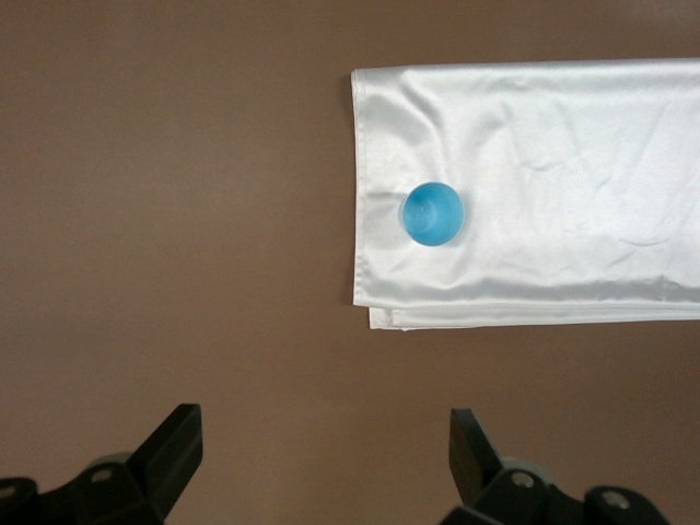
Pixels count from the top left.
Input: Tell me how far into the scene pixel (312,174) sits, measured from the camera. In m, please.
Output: About 0.58 m.
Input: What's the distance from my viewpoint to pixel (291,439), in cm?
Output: About 63 cm.
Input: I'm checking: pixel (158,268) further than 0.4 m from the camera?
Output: Yep.
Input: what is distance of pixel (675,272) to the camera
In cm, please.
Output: 59 cm or so.
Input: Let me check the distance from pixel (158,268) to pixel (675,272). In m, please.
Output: Close to 0.73 m.
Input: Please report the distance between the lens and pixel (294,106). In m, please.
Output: Roughly 0.57 m.
